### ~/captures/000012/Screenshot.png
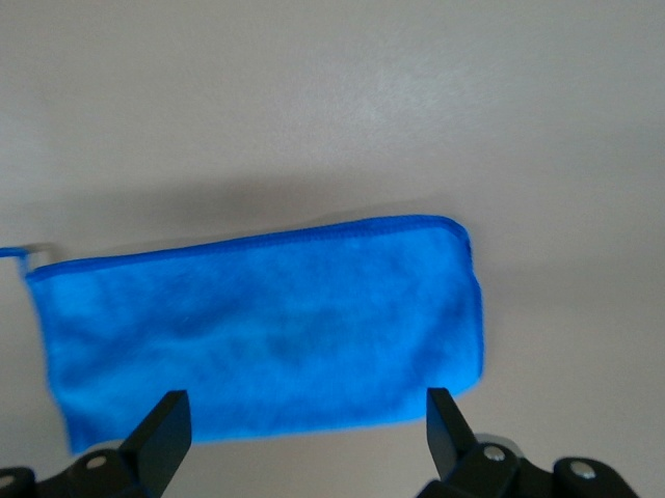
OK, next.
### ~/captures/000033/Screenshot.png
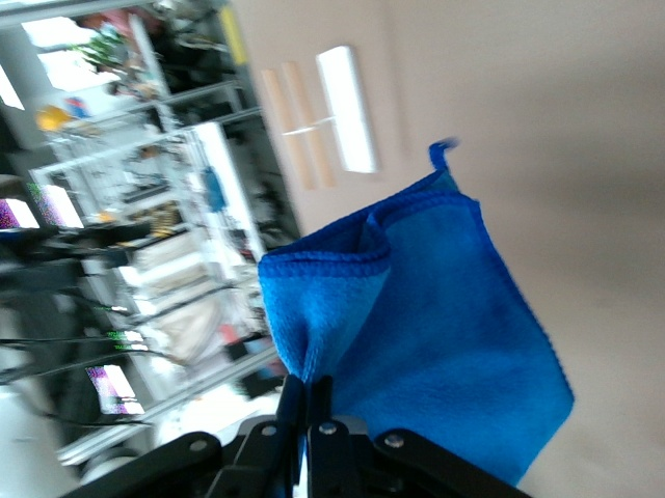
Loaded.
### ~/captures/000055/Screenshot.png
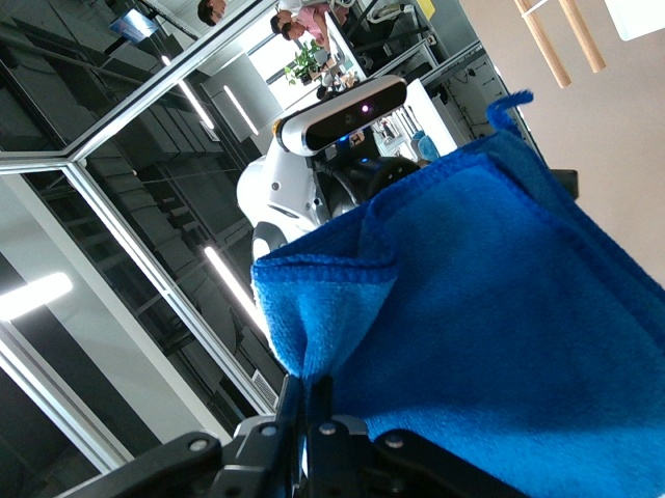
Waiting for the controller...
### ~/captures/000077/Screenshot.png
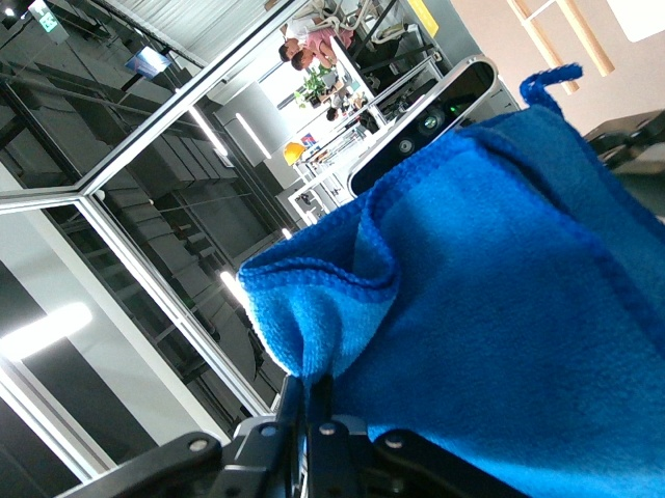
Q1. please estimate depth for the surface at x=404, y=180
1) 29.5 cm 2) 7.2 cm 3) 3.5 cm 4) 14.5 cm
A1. 4

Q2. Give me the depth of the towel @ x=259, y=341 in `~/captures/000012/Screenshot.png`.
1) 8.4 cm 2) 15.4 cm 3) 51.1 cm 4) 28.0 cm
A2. 4

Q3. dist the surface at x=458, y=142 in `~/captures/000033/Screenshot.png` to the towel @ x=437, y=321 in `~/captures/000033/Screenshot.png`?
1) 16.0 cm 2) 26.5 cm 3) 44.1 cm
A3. 3

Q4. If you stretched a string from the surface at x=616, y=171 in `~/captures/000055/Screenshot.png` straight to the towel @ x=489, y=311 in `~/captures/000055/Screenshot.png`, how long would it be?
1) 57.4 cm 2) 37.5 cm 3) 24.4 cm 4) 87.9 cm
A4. 4

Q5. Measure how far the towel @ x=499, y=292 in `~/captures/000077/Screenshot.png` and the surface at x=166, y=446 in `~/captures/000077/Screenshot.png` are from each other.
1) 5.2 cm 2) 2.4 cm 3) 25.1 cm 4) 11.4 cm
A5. 4

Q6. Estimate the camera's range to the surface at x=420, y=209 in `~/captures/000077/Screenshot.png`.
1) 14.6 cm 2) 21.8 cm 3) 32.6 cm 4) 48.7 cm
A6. 1

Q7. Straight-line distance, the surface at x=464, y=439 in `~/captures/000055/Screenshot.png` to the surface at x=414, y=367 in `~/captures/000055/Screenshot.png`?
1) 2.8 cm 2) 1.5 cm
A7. 1

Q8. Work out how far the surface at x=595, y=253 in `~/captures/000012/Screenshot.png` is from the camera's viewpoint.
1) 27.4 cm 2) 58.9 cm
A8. 1

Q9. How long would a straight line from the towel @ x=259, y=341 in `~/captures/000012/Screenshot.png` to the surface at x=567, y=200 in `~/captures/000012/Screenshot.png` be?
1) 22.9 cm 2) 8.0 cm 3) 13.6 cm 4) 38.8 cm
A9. 1

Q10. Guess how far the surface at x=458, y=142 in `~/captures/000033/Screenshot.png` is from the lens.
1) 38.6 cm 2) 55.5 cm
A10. 2

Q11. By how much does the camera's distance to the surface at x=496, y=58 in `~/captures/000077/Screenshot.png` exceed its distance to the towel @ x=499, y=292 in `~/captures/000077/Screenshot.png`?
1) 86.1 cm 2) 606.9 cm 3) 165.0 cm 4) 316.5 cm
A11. 1

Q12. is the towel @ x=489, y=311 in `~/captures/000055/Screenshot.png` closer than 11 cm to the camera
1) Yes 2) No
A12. 2

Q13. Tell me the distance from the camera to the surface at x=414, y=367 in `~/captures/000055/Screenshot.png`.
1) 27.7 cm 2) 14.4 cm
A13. 2

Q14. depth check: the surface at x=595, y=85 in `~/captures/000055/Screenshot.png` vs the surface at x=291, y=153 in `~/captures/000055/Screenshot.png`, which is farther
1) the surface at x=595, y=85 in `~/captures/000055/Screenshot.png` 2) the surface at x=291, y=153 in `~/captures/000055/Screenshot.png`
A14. 1

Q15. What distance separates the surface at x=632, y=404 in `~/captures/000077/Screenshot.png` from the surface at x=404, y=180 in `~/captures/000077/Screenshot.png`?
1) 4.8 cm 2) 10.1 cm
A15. 2

